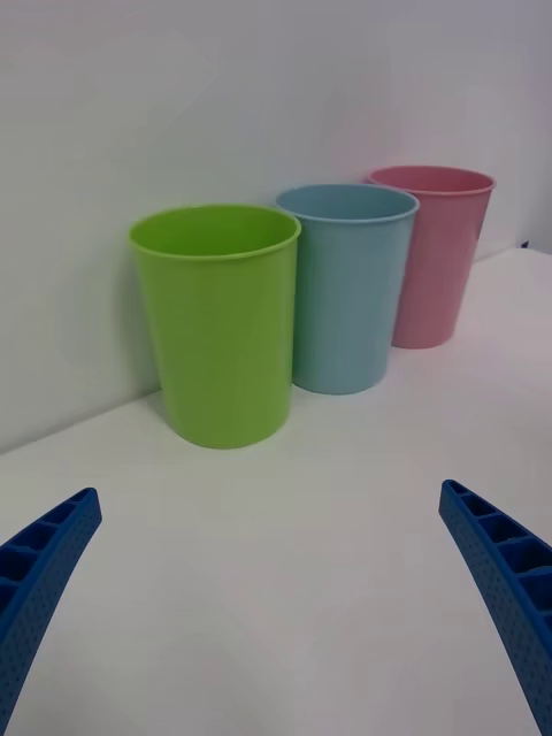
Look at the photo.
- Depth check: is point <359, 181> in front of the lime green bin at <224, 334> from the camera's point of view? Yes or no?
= no
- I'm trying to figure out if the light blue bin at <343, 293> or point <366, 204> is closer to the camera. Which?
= light blue bin at <343, 293>
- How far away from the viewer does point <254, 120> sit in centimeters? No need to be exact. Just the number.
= 50
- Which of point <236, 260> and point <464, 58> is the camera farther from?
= point <464, 58>
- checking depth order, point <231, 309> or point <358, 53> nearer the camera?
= point <231, 309>
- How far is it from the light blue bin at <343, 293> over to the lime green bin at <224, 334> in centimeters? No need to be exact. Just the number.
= 15
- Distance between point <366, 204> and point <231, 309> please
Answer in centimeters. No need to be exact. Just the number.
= 28
